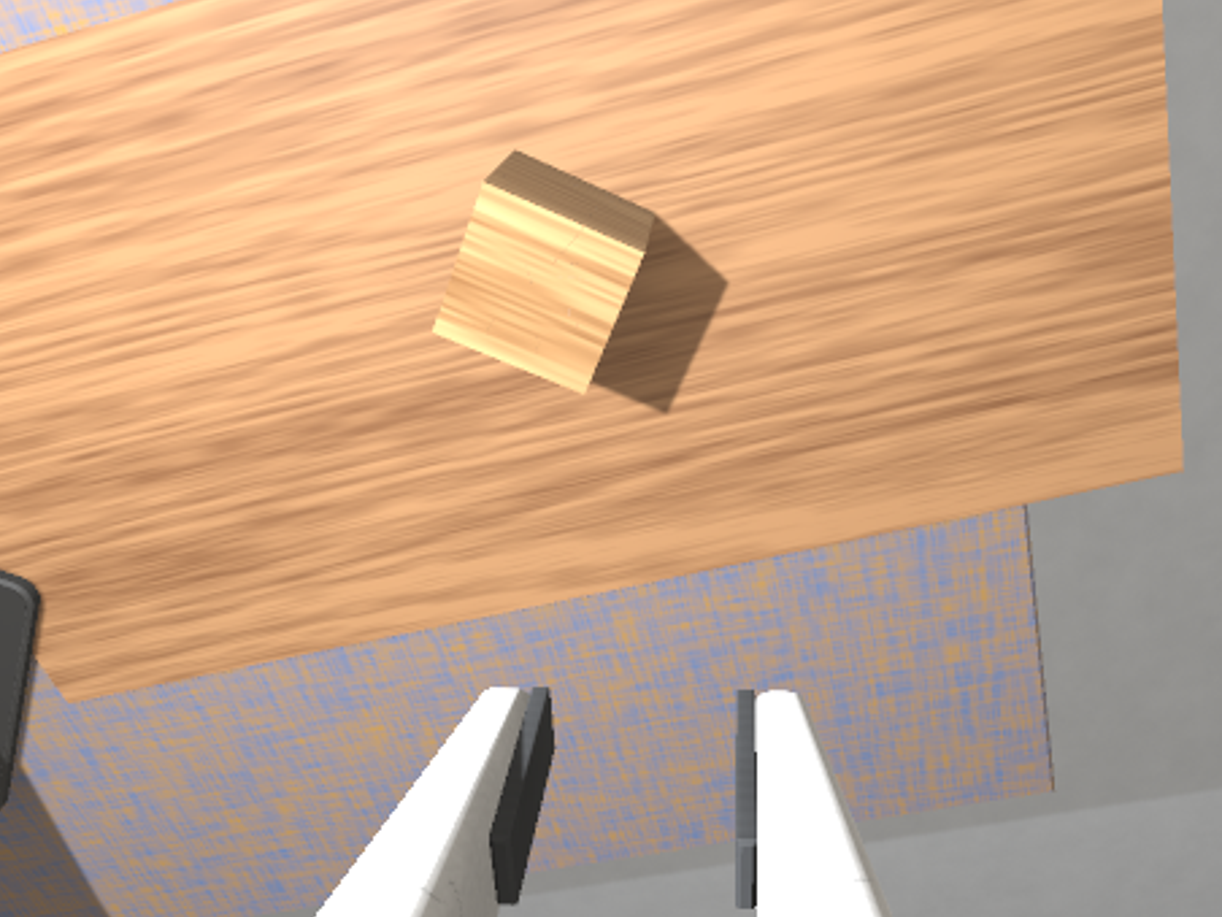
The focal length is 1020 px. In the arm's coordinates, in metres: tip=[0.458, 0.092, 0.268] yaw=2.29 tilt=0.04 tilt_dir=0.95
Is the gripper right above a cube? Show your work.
Cube: pixel (544, 271)
Spot straight below the gripper: (701, 191)
Error right in the image ~ -0.049 m
Error up in the image ~ -0.014 m
Image right, in the arm's axes = (cos(yaw), sin(yaw)) = (cos(2.29), sin(2.29)) = (-0.659, 0.752)
Image up, in the arm's axes = (-sin(yaw), cos(yaw)) = (-0.752, -0.659)
Move = error right * image right + error up * image up = -0.049 * (-0.659, 0.752) + (-0.014) * (-0.752, -0.659) = (0.043, -0.028) m
Goal = tip + move = (0.458, 0.092) + (0.043, -0.028) = (0.501, 0.064) m
Length of the move = sqrt(0.043**2 + (-0.028)**2) = 0.051 m
Lined up (within 0.02 m)? 0.051 >= 0.02, so no
